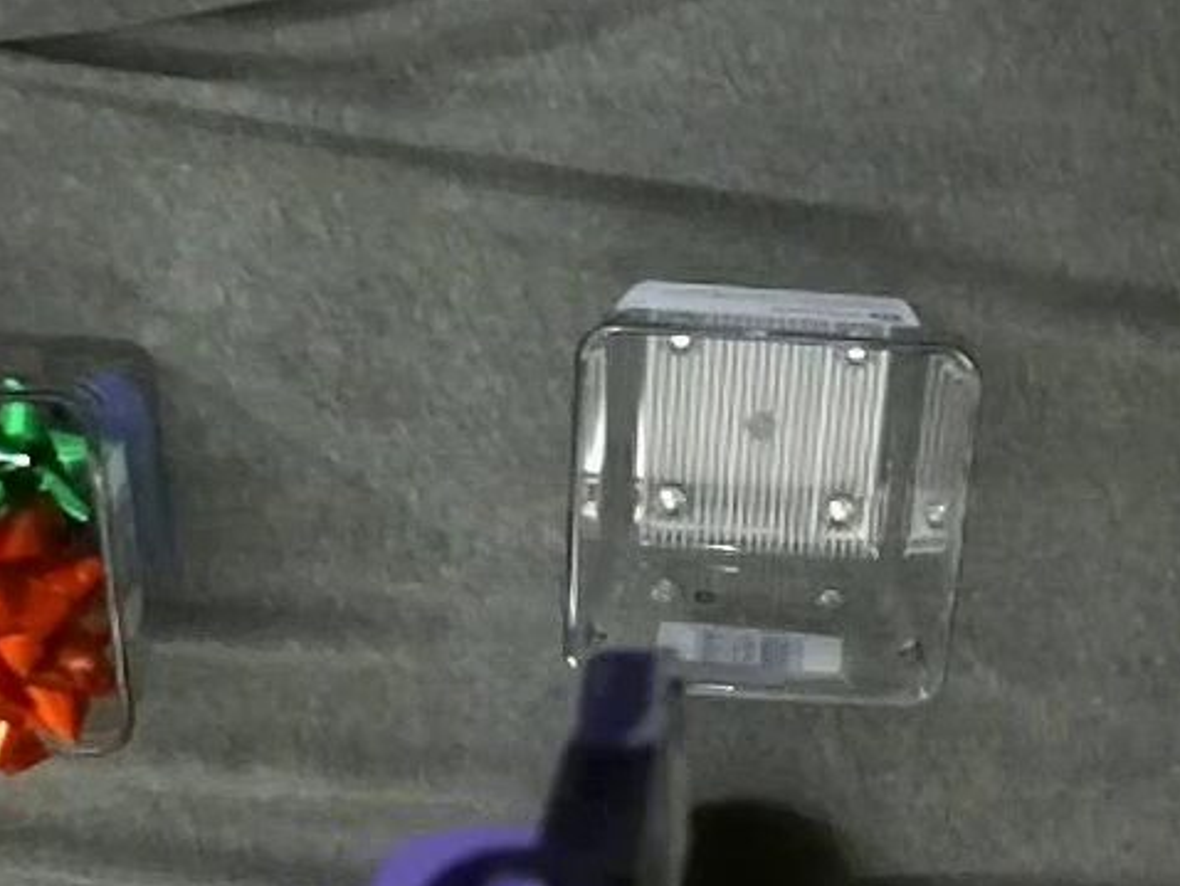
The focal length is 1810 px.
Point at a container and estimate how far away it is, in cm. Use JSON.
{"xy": [778, 497], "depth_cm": 54.0}
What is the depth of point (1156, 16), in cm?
49.3
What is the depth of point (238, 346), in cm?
51.6
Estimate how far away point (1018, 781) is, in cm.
58.6
